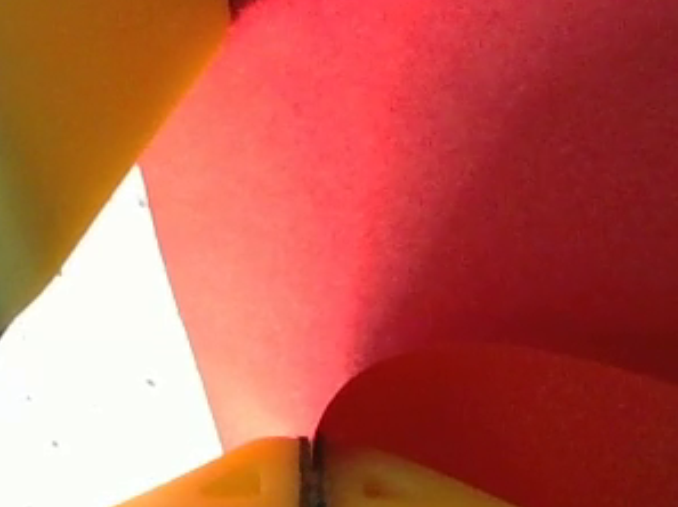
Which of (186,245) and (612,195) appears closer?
(612,195)

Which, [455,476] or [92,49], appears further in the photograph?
[455,476]

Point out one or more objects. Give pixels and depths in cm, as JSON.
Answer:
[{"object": "sheet", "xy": [596, 12], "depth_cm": 6.5}]

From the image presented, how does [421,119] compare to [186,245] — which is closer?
[421,119]

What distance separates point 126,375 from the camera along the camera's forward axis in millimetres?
127

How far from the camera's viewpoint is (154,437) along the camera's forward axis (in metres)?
0.130

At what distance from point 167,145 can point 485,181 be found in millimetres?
40

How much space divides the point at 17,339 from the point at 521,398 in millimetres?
89

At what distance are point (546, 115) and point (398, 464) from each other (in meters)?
0.035

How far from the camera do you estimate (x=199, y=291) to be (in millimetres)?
108

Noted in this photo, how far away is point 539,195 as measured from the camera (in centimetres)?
7.5

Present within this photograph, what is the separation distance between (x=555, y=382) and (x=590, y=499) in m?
0.012

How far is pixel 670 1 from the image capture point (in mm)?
62

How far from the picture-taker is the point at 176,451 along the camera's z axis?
0.418 ft

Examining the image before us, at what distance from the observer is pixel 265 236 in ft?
0.318

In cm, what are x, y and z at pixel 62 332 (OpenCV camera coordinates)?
(-4.1, 1.2, 13.3)

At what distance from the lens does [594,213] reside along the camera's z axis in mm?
73

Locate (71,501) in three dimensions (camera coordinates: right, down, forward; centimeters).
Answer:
(-4.6, 4.2, 15.6)
